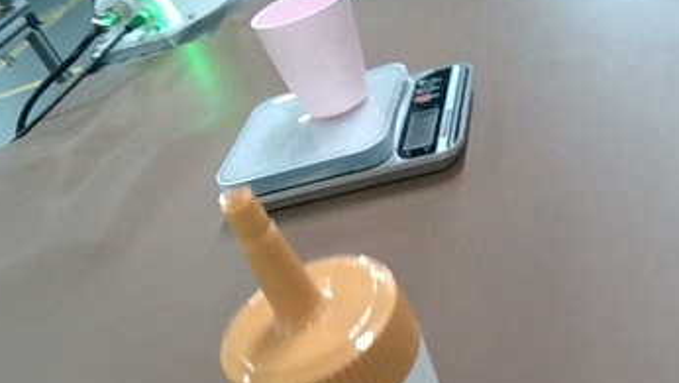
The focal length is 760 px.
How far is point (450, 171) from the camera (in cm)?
55.5
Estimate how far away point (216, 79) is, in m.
0.896
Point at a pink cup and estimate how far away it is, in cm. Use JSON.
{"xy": [305, 30], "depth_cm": 54.6}
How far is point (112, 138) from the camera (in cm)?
86.5
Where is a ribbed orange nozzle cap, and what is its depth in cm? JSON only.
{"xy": [322, 344], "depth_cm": 19.3}
